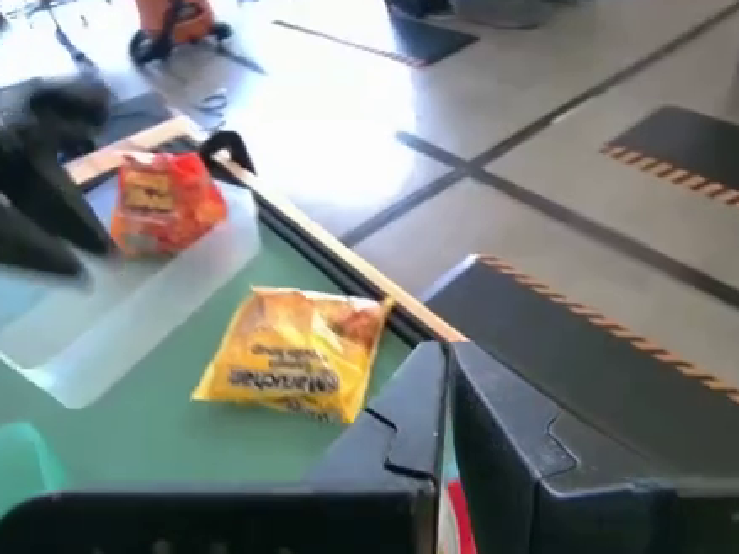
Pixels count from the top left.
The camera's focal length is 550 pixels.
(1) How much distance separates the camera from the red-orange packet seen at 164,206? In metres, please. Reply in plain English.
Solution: Looking through the camera, the red-orange packet seen at 164,206 is about 0.584 metres away.
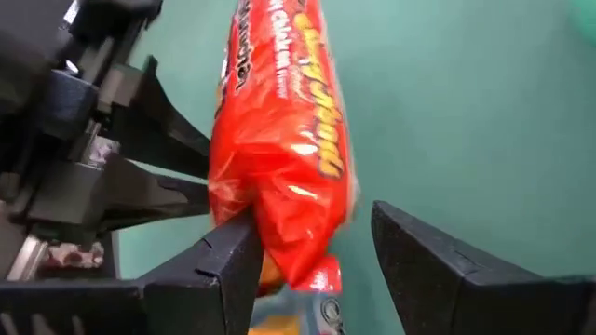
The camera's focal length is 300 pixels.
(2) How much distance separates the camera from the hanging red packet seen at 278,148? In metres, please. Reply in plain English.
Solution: Looking through the camera, the hanging red packet seen at 278,148 is about 0.083 metres away.
